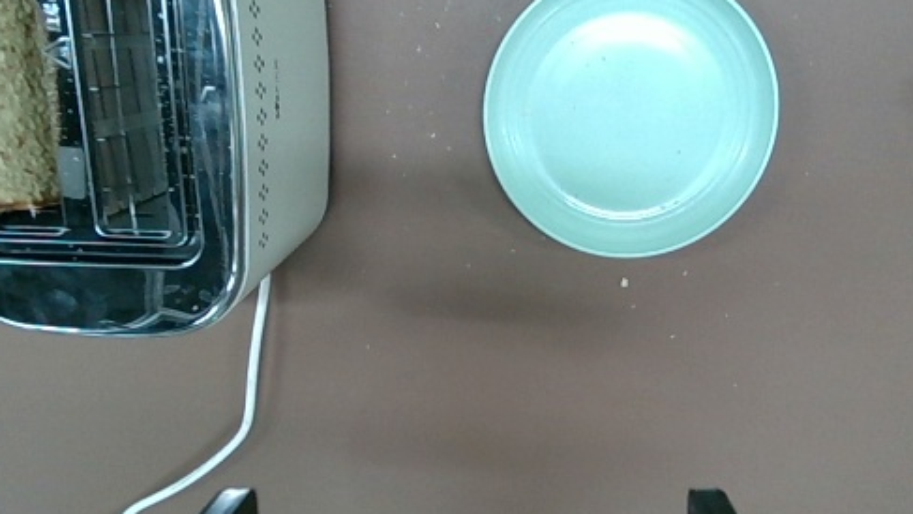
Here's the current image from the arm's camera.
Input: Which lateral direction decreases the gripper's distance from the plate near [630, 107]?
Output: Right
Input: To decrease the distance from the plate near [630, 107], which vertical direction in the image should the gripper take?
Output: Up
